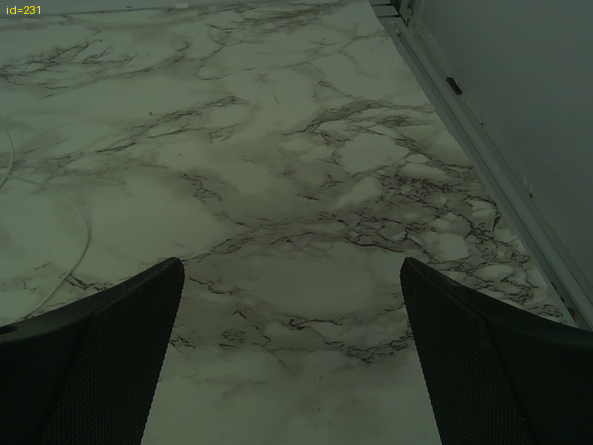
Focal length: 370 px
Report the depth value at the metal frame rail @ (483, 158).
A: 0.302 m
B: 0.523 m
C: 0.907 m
A: 0.302 m
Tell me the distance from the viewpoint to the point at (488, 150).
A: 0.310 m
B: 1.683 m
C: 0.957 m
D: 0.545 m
A: 0.310 m
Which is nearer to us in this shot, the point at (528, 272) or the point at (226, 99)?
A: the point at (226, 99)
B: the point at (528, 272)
B: the point at (528, 272)
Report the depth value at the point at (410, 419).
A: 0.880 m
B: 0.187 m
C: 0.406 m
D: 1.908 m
B: 0.187 m
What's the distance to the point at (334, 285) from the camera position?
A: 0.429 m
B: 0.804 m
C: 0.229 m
C: 0.229 m
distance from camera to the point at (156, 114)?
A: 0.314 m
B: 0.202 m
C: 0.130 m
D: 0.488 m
A: 0.314 m
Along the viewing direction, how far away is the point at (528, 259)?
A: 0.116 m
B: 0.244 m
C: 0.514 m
B: 0.244 m
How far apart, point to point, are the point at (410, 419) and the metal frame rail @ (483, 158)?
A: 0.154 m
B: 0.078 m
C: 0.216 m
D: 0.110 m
C: 0.216 m
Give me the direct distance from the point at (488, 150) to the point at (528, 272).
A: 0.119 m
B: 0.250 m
A: 0.119 m
